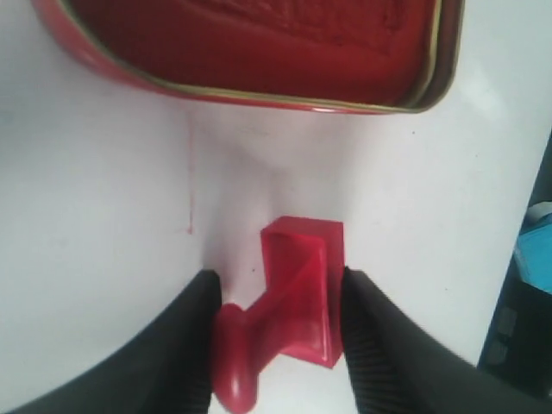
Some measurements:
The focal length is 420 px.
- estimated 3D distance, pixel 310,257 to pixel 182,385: 5.2 cm
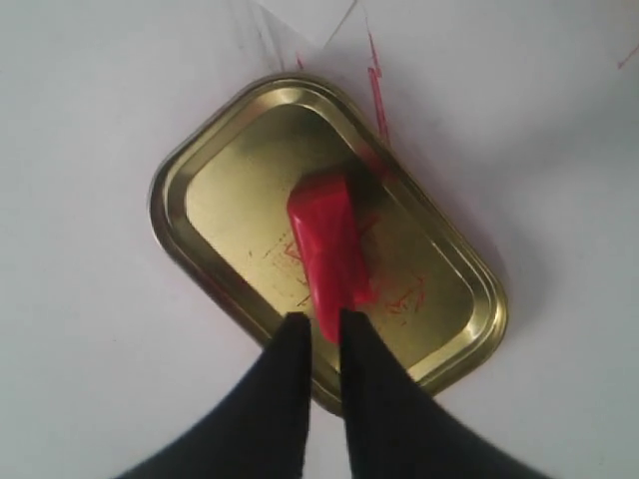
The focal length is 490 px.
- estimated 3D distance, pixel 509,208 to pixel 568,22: 6.4 cm
